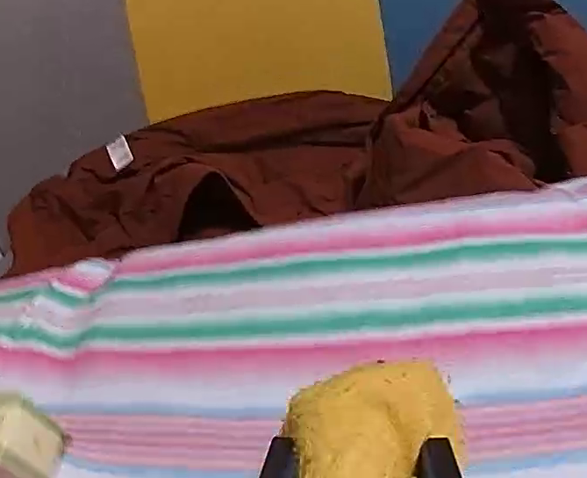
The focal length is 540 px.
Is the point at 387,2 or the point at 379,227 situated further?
the point at 387,2

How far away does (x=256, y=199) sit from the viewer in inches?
27.14

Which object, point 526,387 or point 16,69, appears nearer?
point 526,387

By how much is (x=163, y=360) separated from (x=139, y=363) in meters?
0.014

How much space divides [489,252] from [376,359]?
0.094m

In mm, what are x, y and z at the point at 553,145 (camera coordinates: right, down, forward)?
(297, -116, 569)

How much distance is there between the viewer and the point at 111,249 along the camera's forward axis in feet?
2.392

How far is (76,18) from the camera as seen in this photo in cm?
79.3

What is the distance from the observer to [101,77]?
81.7 centimetres

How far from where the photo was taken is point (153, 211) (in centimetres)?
69.4

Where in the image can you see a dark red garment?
[370, 144]

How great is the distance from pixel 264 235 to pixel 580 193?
201mm

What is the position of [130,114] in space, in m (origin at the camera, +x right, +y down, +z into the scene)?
(-0.266, -0.205, 0.833)

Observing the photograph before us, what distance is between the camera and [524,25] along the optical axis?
22.34 inches

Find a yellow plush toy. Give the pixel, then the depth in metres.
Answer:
[361, 469], 0.099 metres

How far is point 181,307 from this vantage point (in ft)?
0.926

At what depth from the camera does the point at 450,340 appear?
22.2 centimetres

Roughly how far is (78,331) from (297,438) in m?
0.216

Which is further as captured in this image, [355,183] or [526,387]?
[355,183]
